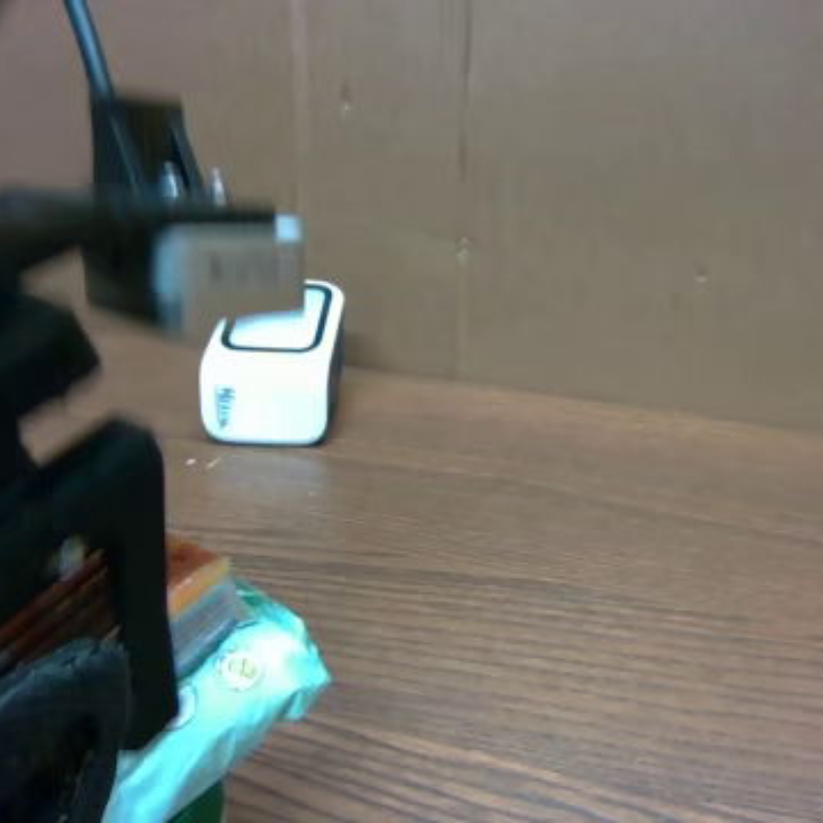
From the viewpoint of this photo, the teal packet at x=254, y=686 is 0.194 meters away.
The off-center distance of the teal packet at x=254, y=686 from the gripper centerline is 0.061 meters to the left.
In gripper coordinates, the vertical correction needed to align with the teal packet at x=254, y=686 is 0.076 meters down.
